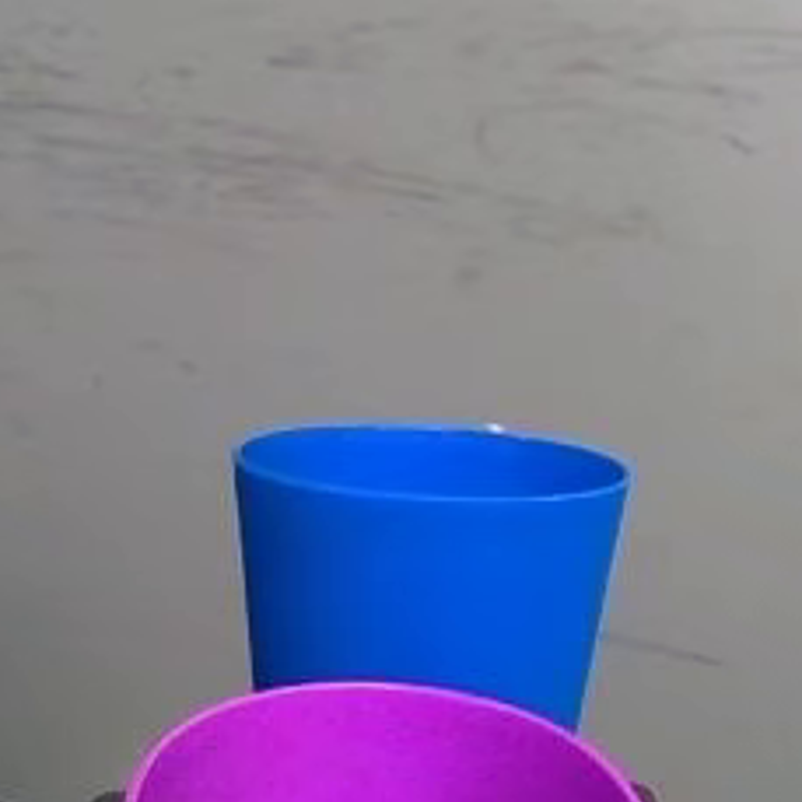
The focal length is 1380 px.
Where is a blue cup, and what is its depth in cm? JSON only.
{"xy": [432, 558], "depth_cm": 21.3}
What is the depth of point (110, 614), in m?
0.75
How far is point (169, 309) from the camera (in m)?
0.67
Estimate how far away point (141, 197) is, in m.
0.66
